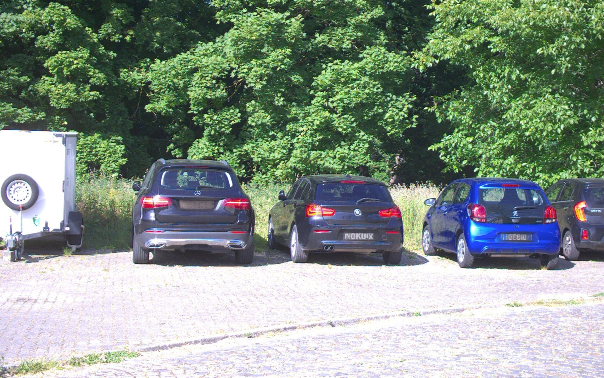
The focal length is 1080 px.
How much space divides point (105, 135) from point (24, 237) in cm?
1298

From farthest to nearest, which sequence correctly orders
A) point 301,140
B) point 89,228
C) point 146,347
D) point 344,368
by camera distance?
point 301,140 → point 89,228 → point 146,347 → point 344,368

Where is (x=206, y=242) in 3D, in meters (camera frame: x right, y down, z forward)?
(-1.40, 0.86, 16.21)

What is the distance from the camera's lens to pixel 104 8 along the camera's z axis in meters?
33.9

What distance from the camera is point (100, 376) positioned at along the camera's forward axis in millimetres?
8192

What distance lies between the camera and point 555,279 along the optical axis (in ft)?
53.2

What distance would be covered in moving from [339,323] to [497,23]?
1956 centimetres

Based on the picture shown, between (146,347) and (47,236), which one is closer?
(146,347)

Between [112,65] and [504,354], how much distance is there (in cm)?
2222

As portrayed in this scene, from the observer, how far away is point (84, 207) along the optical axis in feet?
64.9

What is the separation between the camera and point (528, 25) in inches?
1027

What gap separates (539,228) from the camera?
17.2 m

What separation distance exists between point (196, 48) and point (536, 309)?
25705 millimetres

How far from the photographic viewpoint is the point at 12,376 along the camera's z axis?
26.9 ft

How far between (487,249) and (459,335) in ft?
22.1

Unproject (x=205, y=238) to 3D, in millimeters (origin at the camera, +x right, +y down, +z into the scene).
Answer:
(-1402, 792, 16059)

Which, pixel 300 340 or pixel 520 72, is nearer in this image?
pixel 300 340

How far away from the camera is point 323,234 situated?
54.3ft

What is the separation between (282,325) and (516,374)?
3.16 meters

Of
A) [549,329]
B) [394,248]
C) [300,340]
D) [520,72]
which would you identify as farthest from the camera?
[520,72]

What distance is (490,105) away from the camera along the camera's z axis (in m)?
30.4

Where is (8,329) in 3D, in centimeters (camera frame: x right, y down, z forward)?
(-279, 137, 1029)

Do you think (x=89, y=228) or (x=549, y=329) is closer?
(x=549, y=329)
